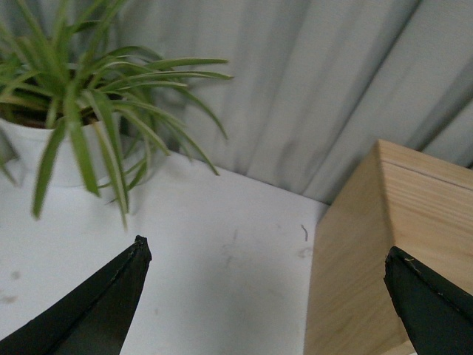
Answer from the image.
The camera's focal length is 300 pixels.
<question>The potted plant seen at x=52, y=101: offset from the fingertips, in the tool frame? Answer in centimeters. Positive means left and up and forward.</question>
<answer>[+27, -4, +34]</answer>
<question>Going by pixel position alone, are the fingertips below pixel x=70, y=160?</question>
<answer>yes</answer>
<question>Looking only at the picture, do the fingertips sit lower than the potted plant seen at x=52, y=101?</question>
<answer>yes</answer>
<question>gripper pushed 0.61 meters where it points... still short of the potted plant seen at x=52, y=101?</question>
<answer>no</answer>
